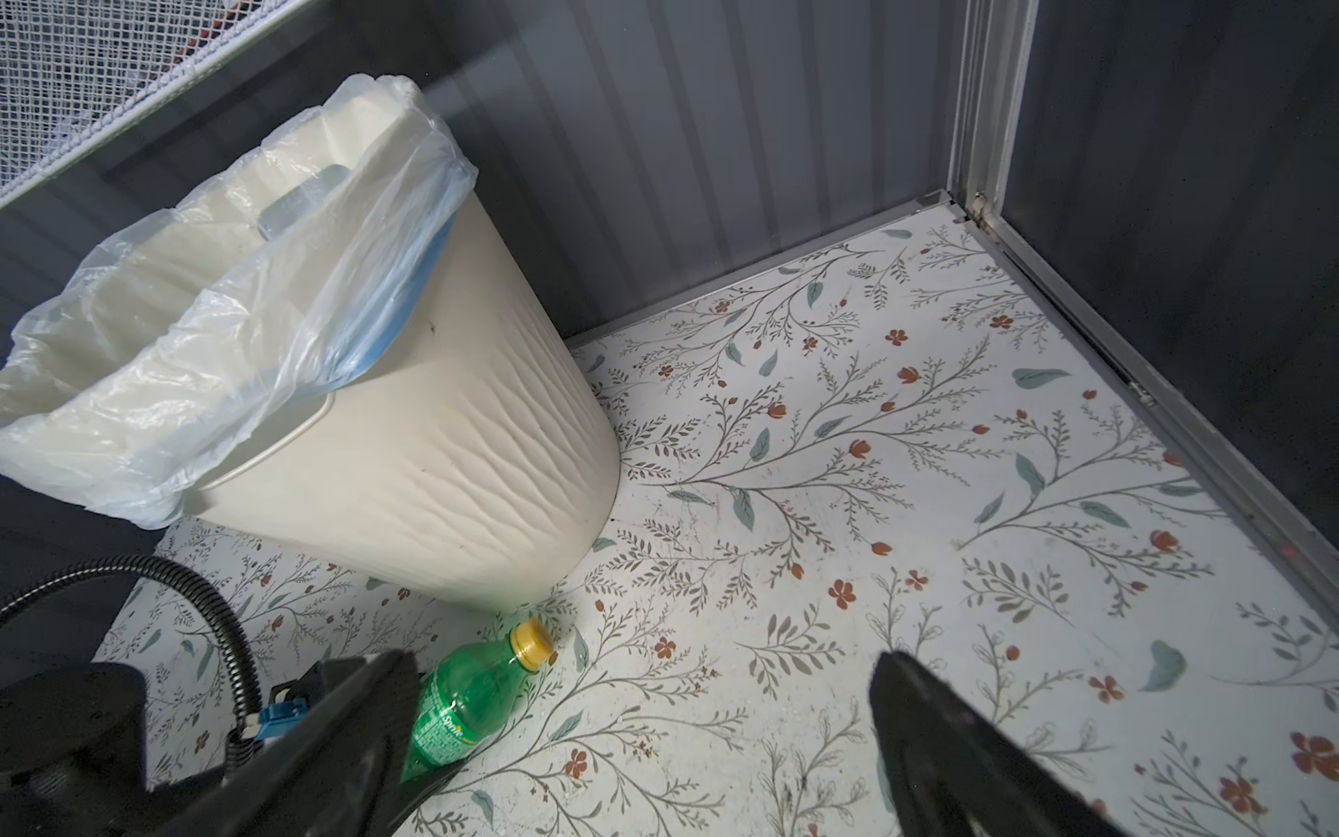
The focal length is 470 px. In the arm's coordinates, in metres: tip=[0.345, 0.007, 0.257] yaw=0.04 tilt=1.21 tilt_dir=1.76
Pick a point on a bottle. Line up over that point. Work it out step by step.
Bottle: at (476, 681)
Going straight down, the gripper lands at: (797, 781)
Offset right in the image ≈ -0.189 m
Offset up in the image ≈ 0.053 m
Image right, in the arm's axes = (cos(yaw), sin(yaw)) = (cos(0.04), sin(0.04)) = (0.999, 0.040)
Image up, in the arm's axes = (-sin(yaw), cos(yaw)) = (-0.040, 0.999)
Move = offset right × image right + offset up × image up = -0.189 × (0.999, 0.040) + 0.053 × (-0.040, 0.999) = (-0.191, 0.045) m
Target = tip + move = (0.345, 0.007) + (-0.191, 0.045) = (0.154, 0.052) m
Distance to move = √((-0.191)² + 0.045²) = 0.196 m
Lined up already (within 0.02 m)? 0.196 ≥ 0.02, so no
